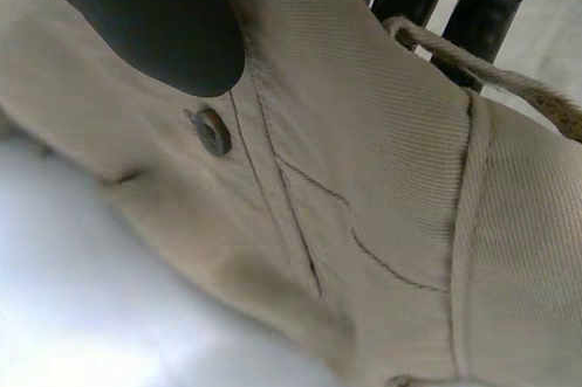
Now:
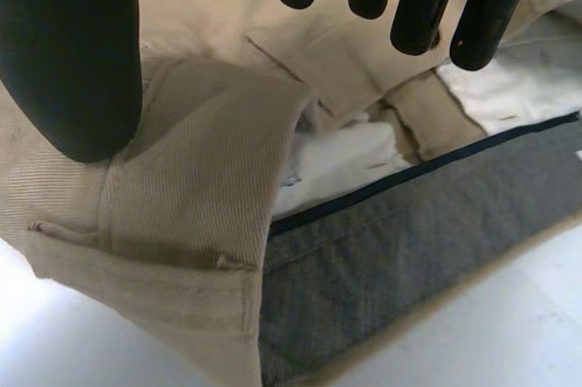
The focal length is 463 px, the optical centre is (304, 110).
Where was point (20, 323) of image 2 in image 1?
out of view
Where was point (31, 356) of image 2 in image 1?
out of view
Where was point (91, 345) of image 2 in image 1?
out of view
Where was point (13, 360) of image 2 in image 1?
out of view
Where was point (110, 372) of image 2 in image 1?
out of view
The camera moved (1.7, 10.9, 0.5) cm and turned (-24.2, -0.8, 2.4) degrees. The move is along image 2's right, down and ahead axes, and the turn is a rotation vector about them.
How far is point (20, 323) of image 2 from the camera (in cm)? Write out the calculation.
Match in image 1: out of view, so can't triangulate
Estimated depth: about 21.6 cm
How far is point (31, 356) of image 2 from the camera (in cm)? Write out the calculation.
Match in image 1: out of view, so can't triangulate
Estimated depth: about 21.0 cm
